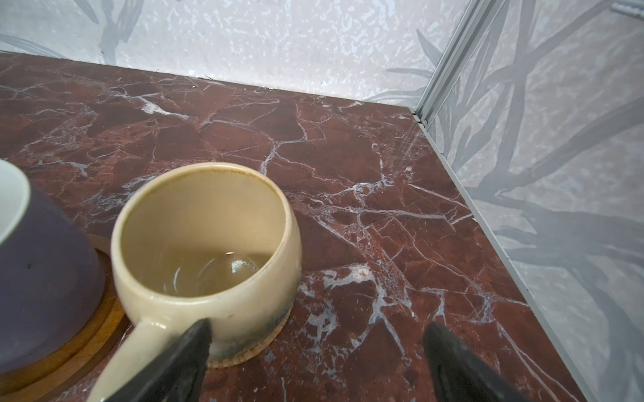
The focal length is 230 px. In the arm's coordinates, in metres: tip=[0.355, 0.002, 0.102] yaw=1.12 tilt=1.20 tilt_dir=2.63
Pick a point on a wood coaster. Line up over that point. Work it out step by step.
Wood coaster: pixel (88, 344)
Going straight down, the gripper lands at: (292, 369)
Error right in the image ≈ -0.134 m
Error up in the image ≈ 0.010 m
Image right, in the arm's axes = (cos(yaw), sin(yaw)) = (cos(1.12), sin(1.12)) = (0.436, 0.900)
Image up, in the arm's axes = (-sin(yaw), cos(yaw)) = (-0.900, 0.436)
Move = error right * image right + error up * image up = -0.134 * (0.436, 0.900) + 0.010 * (-0.900, 0.436) = (-0.067, -0.116) m
Target = tip + move = (0.355, 0.002) + (-0.067, -0.116) = (0.288, -0.114) m
Distance to move = sqrt((-0.067)^2 + (-0.116)^2) = 0.134 m
Lined up before moving (within 0.02 m)? 0.134 >= 0.02, so no
